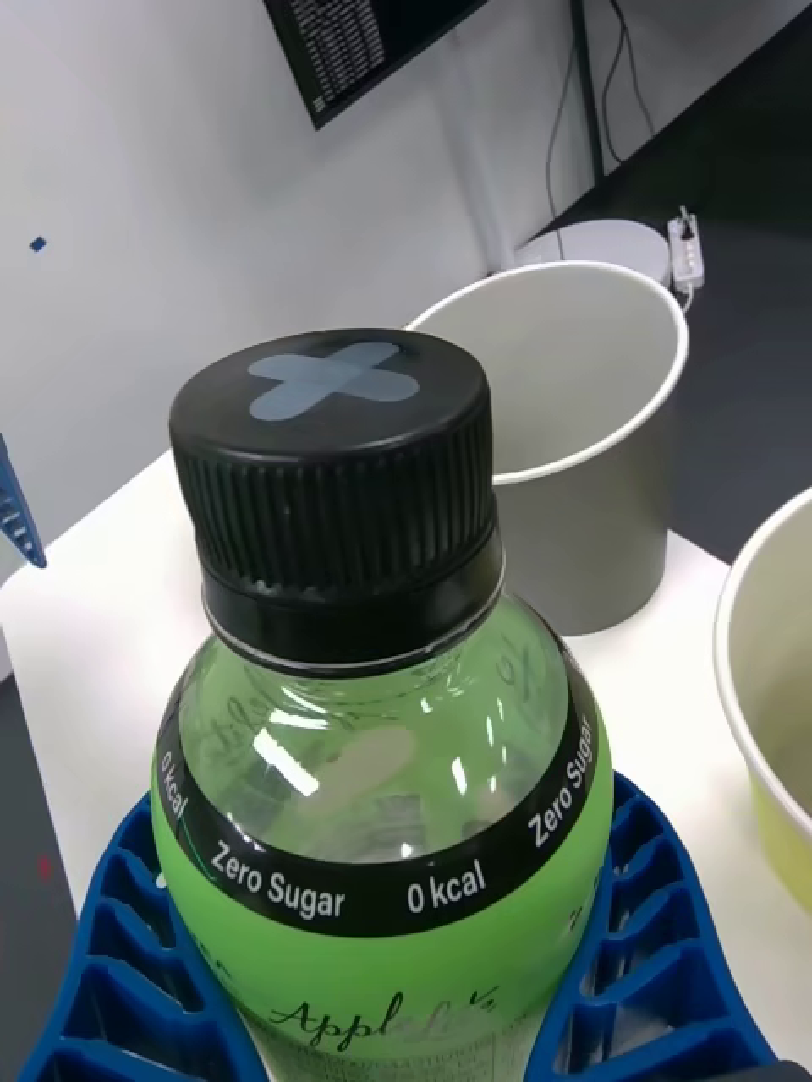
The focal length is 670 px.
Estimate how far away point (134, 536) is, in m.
0.858
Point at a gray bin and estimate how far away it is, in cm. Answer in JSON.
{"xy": [582, 384], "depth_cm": 54.0}
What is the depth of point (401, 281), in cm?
204.3
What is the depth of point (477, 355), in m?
0.530
